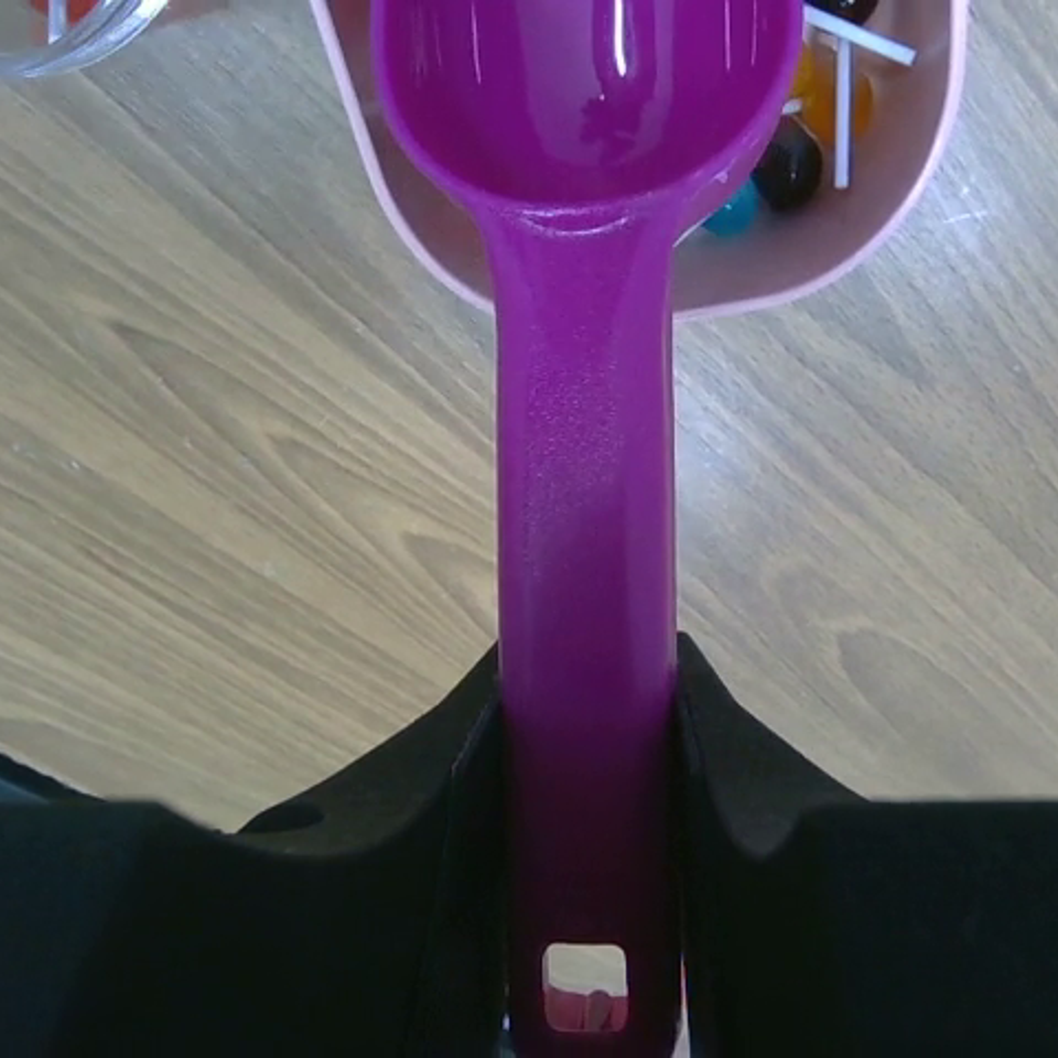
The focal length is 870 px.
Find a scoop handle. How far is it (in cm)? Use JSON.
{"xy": [585, 281], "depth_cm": 10.0}
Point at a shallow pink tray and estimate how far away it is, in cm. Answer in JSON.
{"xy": [794, 254], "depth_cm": 17.0}
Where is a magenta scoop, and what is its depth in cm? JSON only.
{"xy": [589, 126], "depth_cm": 10.1}
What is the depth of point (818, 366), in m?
0.22
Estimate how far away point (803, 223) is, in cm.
17.7
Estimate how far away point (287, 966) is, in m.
0.05
